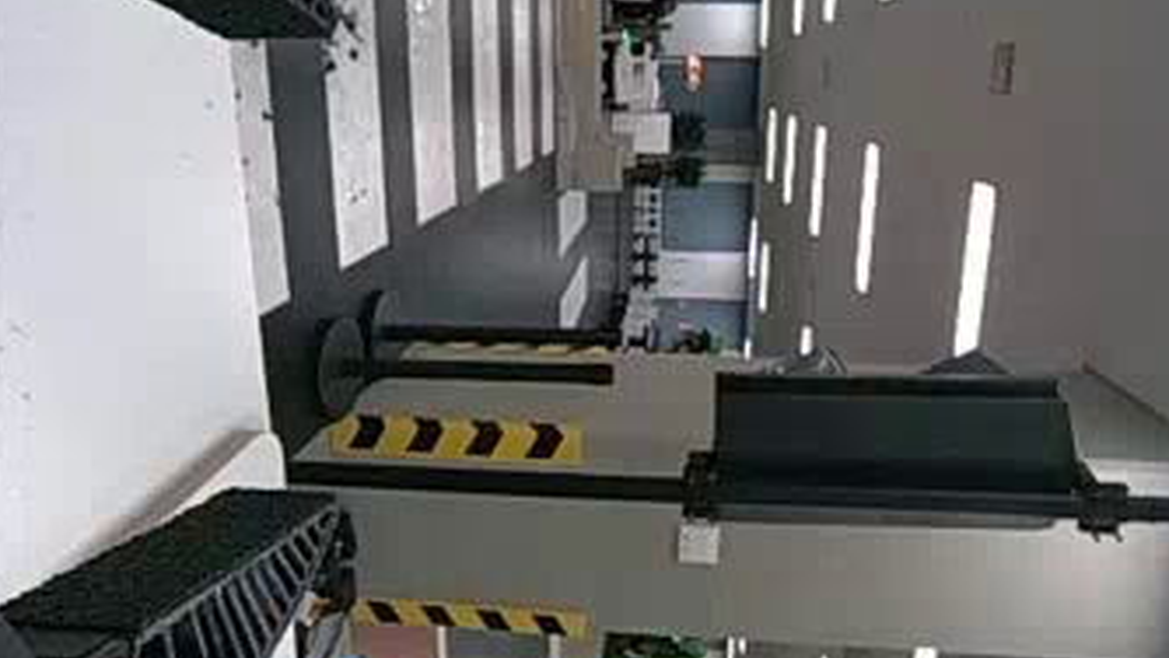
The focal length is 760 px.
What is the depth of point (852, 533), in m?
2.33
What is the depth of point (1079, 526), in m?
1.47
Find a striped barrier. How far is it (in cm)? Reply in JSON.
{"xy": [369, 435], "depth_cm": 239.0}
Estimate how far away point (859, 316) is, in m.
6.55
